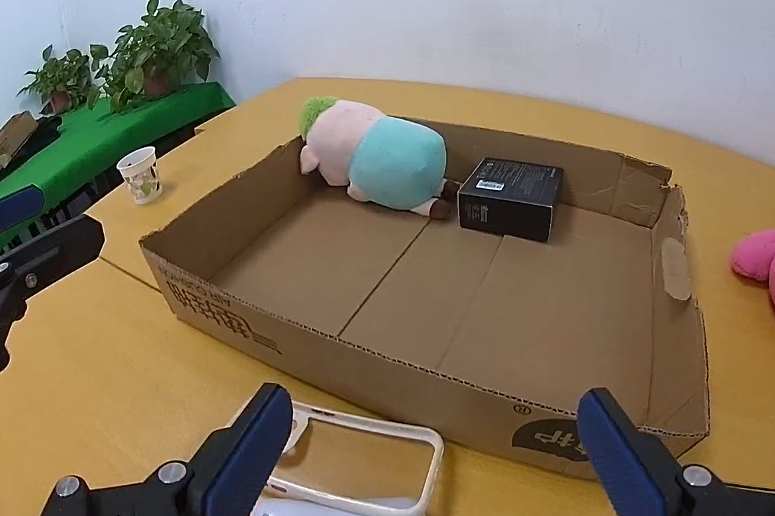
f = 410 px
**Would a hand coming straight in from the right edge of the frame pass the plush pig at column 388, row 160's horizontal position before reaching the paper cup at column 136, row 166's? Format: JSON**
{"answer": "yes"}

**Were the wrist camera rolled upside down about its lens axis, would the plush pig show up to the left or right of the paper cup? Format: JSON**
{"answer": "left"}

